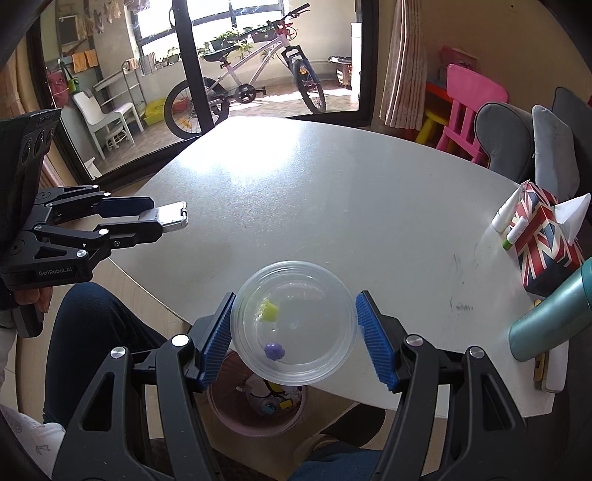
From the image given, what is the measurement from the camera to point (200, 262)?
294mm

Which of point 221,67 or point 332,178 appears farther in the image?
point 221,67

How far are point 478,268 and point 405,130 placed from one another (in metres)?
1.40

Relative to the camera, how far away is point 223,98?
4.313 ft

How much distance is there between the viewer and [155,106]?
207.7cm

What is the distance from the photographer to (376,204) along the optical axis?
1.109 feet

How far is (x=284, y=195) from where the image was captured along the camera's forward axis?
363mm

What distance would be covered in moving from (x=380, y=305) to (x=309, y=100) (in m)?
1.52

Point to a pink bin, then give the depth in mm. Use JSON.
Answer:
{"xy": [255, 411], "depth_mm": 496}

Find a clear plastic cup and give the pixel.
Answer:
[296,322]

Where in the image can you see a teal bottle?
[547, 329]

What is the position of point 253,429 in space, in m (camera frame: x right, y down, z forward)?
(-0.091, 0.404, 0.354)

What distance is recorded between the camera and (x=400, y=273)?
0.26m

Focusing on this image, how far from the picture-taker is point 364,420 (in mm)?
435

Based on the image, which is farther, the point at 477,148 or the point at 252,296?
the point at 477,148

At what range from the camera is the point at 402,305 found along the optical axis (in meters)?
0.23

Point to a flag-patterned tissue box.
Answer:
(544, 241)

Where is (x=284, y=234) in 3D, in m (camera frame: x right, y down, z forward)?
(-0.016, -0.007, 0.313)

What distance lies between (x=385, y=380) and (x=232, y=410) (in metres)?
0.53

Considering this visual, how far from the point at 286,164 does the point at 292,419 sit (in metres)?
0.50

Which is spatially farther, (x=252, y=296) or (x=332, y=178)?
(x=332, y=178)
